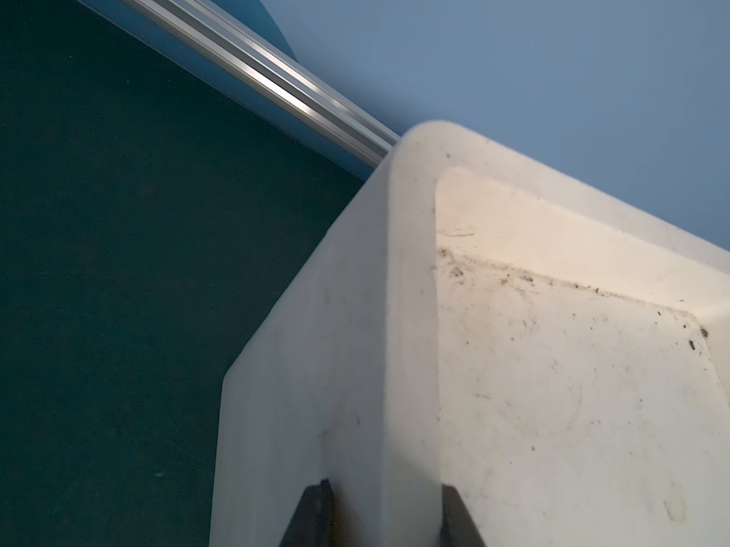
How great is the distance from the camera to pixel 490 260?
0.152 m

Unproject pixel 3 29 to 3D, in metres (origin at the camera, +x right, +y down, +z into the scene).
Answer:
(-0.302, -0.192, 0.330)

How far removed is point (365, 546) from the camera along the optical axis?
0.236 ft

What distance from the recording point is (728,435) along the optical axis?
17.9 centimetres

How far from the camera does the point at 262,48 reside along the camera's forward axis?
1.180ft

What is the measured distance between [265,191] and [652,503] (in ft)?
1.214

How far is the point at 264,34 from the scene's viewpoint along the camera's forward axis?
14.77 inches

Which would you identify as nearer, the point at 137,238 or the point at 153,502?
the point at 153,502

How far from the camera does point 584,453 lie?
13.6 centimetres

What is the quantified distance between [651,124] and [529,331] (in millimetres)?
324

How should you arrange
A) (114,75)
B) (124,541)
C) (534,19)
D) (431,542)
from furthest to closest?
1. (114,75)
2. (534,19)
3. (124,541)
4. (431,542)

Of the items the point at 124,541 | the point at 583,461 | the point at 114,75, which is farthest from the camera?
the point at 114,75

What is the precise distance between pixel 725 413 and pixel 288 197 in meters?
0.377

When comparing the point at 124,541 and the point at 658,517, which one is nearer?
the point at 658,517

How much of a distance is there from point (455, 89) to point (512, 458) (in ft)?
1.114

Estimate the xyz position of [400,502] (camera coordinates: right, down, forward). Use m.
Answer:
(0.007, 0.043, 0.072)

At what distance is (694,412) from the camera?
0.571 feet

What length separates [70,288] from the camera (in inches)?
11.25

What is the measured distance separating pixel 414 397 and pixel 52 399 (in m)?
0.288

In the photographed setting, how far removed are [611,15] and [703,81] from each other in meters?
0.102

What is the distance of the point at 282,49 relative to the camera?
382 mm

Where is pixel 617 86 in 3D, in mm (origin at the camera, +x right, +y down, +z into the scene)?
(228, -157, 324)

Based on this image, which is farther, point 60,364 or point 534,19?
point 534,19
